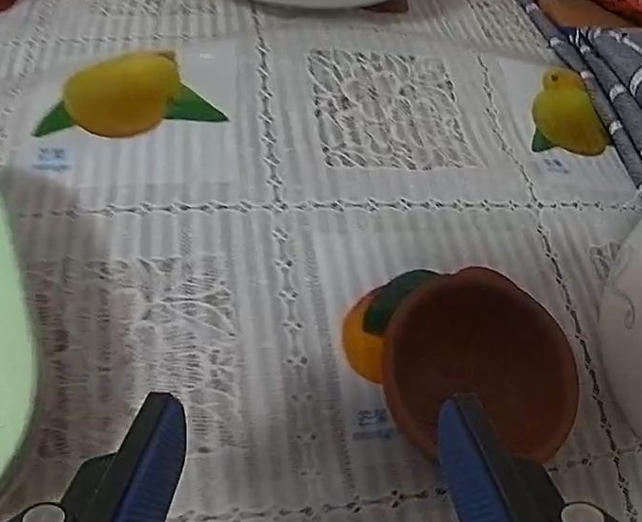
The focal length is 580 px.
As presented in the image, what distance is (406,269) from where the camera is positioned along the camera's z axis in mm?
230

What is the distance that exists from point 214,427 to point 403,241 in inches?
4.23

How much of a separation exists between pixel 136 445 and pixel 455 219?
0.614 ft

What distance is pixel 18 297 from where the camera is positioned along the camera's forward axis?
15.6 cm

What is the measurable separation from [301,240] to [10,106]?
0.149 meters

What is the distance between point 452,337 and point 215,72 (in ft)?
0.542

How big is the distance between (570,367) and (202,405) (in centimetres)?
12.6

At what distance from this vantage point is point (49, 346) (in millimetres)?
187

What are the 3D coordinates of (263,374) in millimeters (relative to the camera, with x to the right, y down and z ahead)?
(-20, 39, 196)

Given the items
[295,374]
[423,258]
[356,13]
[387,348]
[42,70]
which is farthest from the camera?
[356,13]

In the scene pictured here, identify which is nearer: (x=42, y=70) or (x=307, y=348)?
(x=307, y=348)

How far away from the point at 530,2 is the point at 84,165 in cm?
32.3

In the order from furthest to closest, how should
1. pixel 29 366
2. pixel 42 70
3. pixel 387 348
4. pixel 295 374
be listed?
pixel 42 70, pixel 295 374, pixel 387 348, pixel 29 366

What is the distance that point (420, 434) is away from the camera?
0.165 meters

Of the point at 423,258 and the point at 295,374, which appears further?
the point at 423,258

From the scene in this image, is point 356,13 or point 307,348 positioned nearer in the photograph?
point 307,348

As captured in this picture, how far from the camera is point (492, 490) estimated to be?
0.275 ft

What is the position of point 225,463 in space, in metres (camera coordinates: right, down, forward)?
(-0.031, 0.065, 0.178)

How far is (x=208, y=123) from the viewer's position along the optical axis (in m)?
0.253

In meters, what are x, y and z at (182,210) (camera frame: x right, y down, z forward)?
(-0.055, -0.020, 0.227)

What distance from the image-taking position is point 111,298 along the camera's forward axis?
0.201 m

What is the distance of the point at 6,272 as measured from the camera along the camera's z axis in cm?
16.3

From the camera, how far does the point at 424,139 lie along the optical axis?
0.275m
